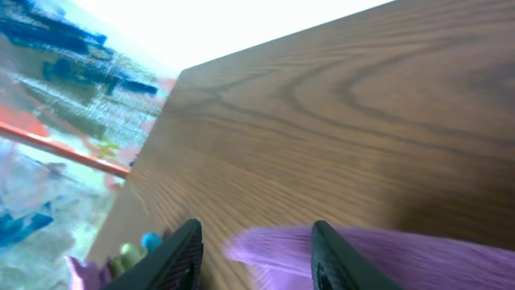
How far away along the pointing direction is the purple cloth located at (90, 277) from the gripper fingertips (metres)? Round it. Tell me briefly.
=> Around 0.13 m forward.
How should the TCP move vertically in its camera image, up or down, to point straight at the purple cloth located at (90, 277)? Answer in a sentence.
=> That's a move down.
Sideways distance, fingertips to the purple cloth located at (90, 277) (metres)? Round it. Tell me briefly.
=> 0.19 m left, more or less.
